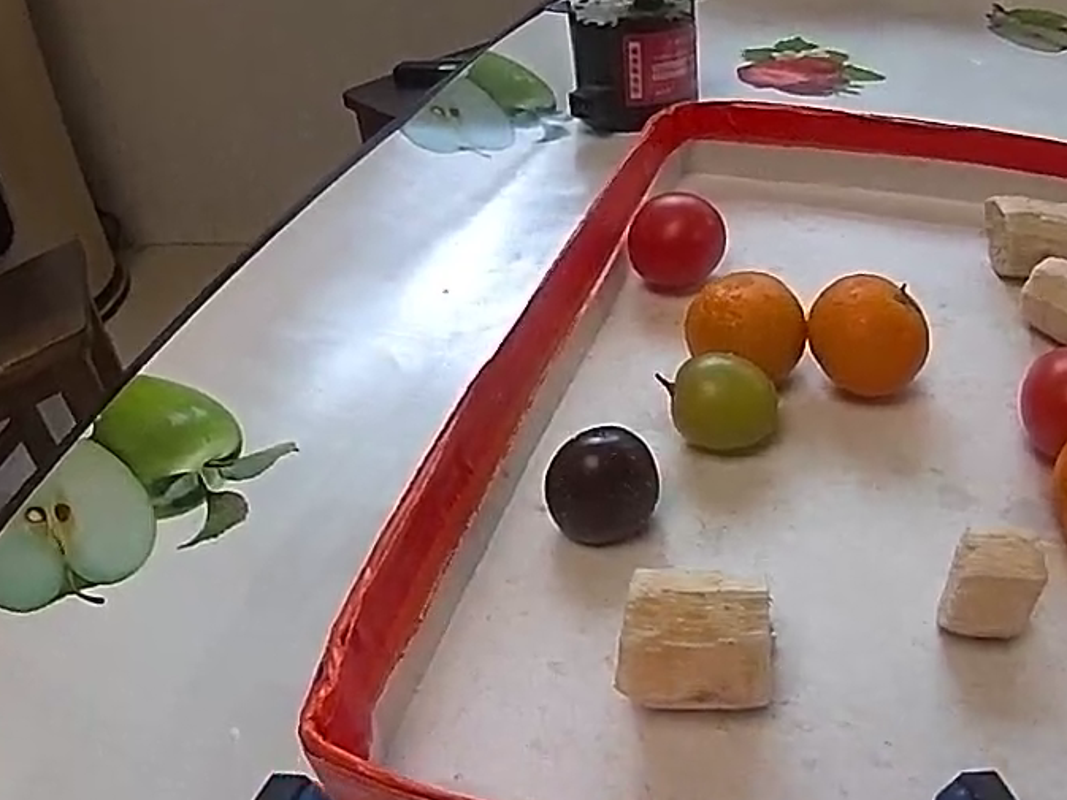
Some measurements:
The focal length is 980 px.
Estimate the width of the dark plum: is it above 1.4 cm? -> yes
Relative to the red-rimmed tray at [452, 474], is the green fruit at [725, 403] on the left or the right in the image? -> right
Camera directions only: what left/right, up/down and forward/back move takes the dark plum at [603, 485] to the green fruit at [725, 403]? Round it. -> right by 3 cm, up by 2 cm and forward by 2 cm
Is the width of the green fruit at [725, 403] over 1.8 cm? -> yes
